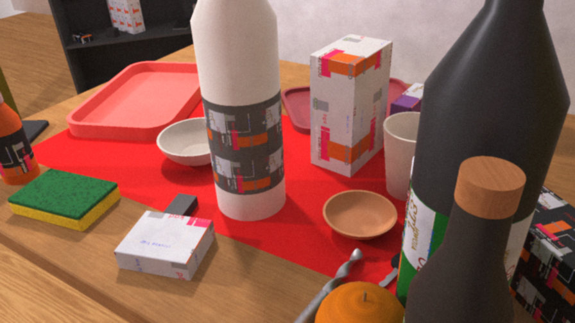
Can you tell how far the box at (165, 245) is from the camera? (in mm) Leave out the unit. 484
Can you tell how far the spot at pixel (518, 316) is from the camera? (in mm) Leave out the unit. 424
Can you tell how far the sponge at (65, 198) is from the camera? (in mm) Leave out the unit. 562
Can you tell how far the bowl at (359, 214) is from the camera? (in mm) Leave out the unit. 549
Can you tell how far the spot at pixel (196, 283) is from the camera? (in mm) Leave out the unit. 471
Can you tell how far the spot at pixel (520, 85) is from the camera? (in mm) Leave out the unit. 257
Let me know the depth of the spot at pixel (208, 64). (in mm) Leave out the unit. 451
